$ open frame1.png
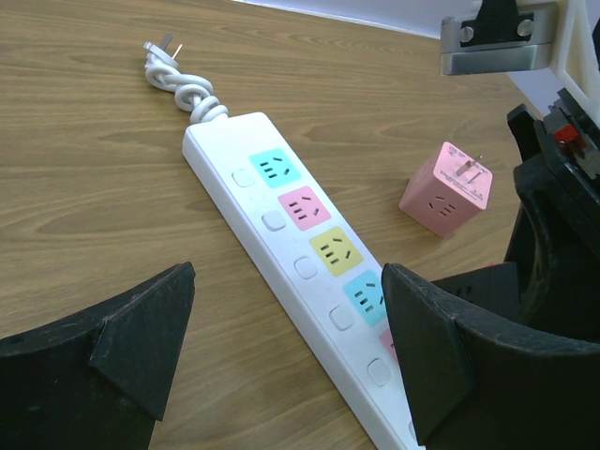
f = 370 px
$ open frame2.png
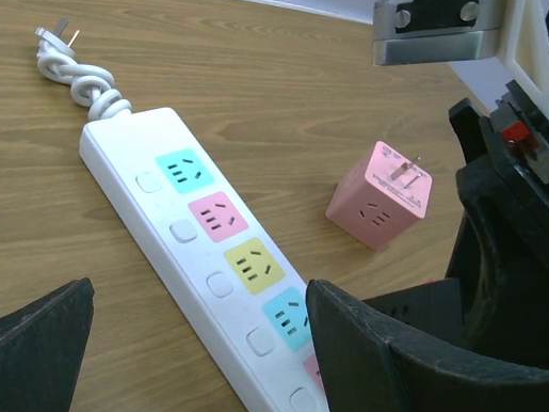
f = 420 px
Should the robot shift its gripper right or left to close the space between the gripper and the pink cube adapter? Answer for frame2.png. right
